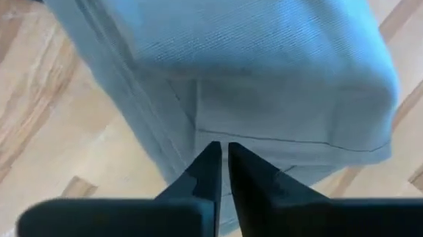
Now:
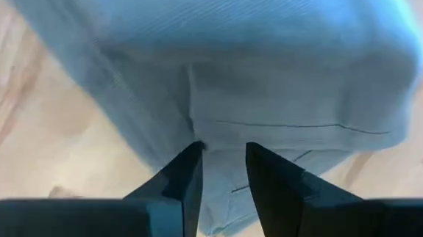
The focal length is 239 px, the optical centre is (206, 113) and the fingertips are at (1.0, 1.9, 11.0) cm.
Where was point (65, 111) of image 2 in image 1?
[91, 111]
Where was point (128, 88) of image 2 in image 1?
[147, 96]
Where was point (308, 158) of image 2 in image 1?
[298, 169]
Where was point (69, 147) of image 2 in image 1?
[90, 142]
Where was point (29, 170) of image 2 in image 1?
[54, 160]
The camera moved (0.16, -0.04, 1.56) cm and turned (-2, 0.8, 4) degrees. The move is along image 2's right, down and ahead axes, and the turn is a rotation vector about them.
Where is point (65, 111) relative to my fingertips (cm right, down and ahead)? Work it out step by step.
In image 1: (91, 111)
Lens distortion: small
With the camera's turn undone = (91, 111) rotated by (2, -0.8, -4) degrees = (87, 111)
Parallax in x = 87 - 65 = 22 px
Pixels from centre = 87 - 206 = -119 px
Depth = (focal length × move right - pixels from centre × move ahead) / parallax = (239 × 0.16 - (-119) × 1.56) / 22 = (38.24 - (-185.64)) / 22 = 223.88 / 22 = 10.2 cm
Right of the camera = (x - centre x) × depth / focal length = (65 - 206) × 10.2 / 239 = -6.0 cm
Down from the camera = (y - centre y) × depth / focal length = (111 - 113) × 10.2 / 239 = -0.1 cm
Offset = (right, down, depth) - fingertips = (-6.0, -0.1, 10.2) - (1.0, 1.9, 11.0) = (-7.0, -2.0, -0.8) cm
If I closed now, would that point be between the fingertips? no
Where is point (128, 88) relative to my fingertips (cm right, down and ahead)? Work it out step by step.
In image 1: (147, 96)
Lens distortion: small
With the camera's turn undone = (147, 96) rotated by (2, -0.8, -4) degrees = (142, 92)
Parallax in x = 142 - 128 = 14 px
Pixels from centre = 142 - 206 = -64 px
Depth = (focal length × move right - pixels from centre × move ahead) / parallax = (239 × 0.16 - (-64) × 1.56) / 14 = (38.24 - (-99.84)) / 14 = 138.08 / 14 = 9.9 cm
Right of the camera = (x - centre x) × depth / focal length = (128 - 206) × 9.9 / 239 = -3.2 cm
Down from the camera = (y - centre y) × depth / focal length = (88 - 113) × 9.9 / 239 = -1.0 cm
Offset = (right, down, depth) - fingertips = (-3.2, -1.0, 9.9) - (1.0, 1.9, 11.0) = (-4.2, -2.9, -1.1) cm
If I closed now, would that point be between the fingertips? no
